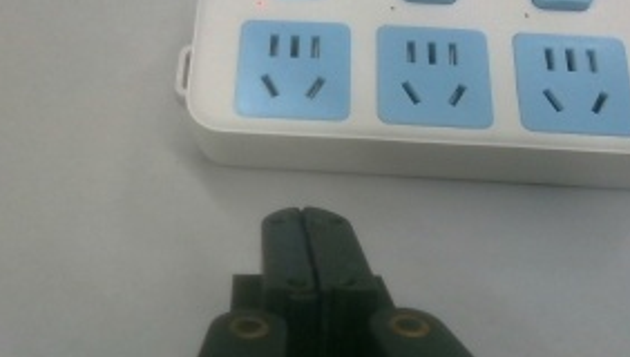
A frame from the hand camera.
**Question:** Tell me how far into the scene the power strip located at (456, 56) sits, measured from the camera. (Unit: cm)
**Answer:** 15.7 cm

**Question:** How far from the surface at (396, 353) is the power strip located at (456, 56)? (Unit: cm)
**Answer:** 11.4 cm

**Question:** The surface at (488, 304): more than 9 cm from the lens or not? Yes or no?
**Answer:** yes

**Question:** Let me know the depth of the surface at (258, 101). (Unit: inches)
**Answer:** 5.7 in

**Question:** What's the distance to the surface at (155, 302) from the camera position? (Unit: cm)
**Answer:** 15.0 cm

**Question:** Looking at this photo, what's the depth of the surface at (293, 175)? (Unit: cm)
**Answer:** 17.0 cm

